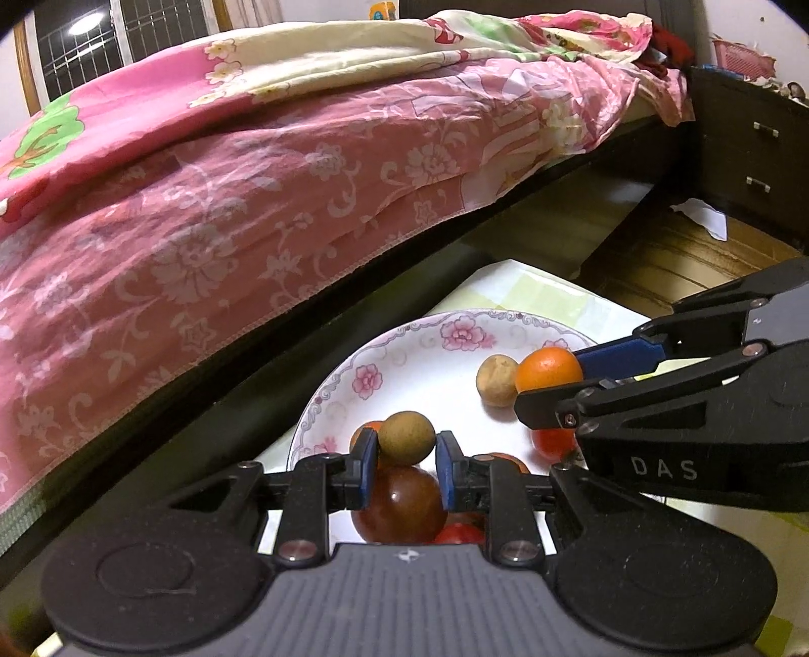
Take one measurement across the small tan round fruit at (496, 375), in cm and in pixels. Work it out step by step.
Physical size ≈ 2.8 cm
Edge pixels: (495, 406), (497, 354)
Apparent size = √((497 − 495)² + (406 − 354)²) = 52 px
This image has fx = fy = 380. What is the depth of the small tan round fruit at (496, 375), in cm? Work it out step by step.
Distance = focal length × physical size ÷ apparent size = 380 × 2.8 ÷ 52 = 20.5 cm
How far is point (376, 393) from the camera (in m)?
0.214
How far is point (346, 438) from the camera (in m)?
0.198
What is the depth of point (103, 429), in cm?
14.5
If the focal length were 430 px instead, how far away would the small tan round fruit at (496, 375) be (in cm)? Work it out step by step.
Distance = focal length × physical size ÷ apparent size = 430 × 2.8 ÷ 52 = 23.2 cm
